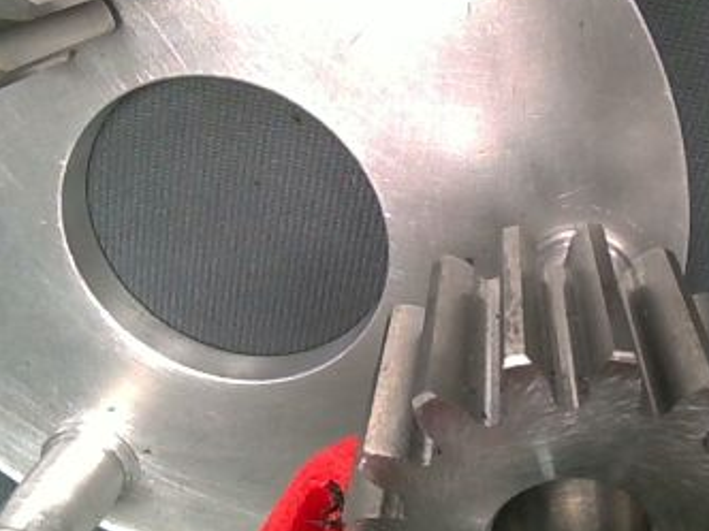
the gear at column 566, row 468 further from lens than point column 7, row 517 no
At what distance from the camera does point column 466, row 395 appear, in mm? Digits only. 71
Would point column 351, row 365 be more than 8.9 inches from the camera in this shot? no
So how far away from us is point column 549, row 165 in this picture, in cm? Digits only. 10.9
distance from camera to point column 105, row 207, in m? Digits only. 0.136
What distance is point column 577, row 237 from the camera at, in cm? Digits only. 8.9
